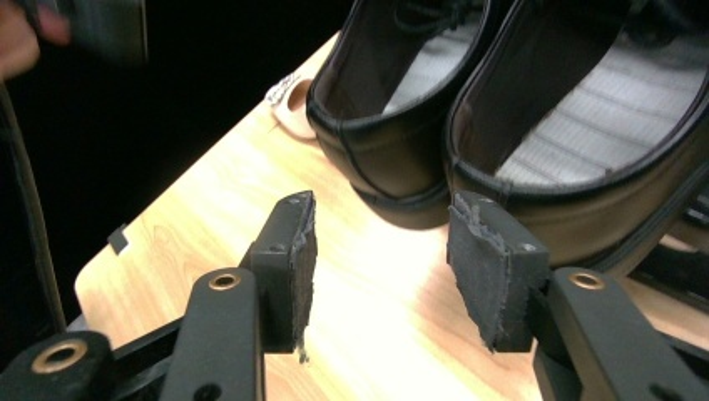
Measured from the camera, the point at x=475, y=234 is 8 centimeters away.
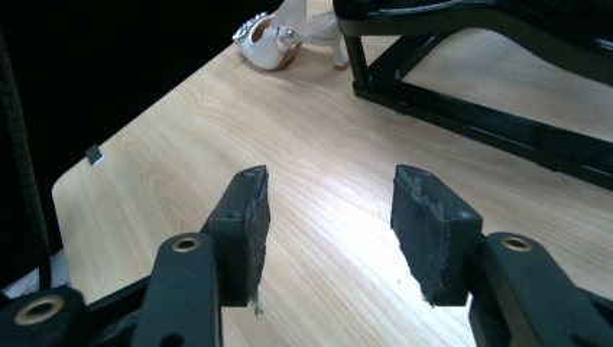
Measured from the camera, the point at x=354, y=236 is 25 centimeters away.
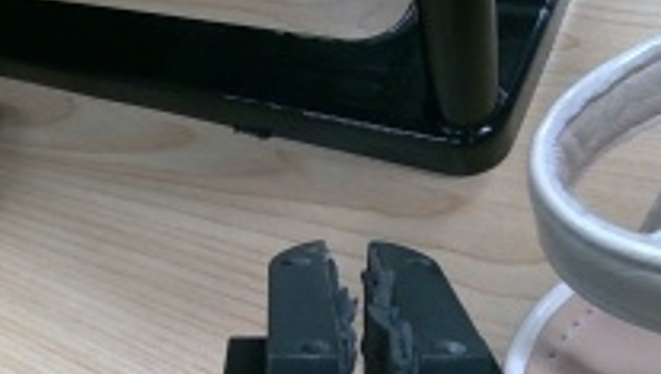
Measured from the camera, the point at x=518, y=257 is 17 centimeters away.
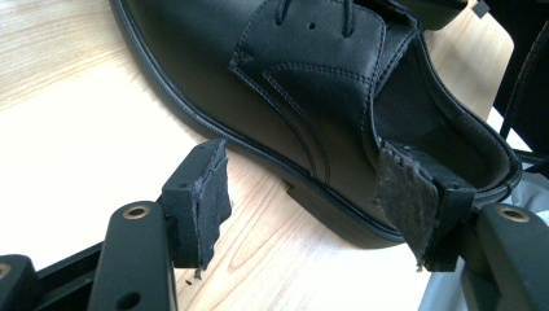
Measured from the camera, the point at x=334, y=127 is 13 centimeters away.
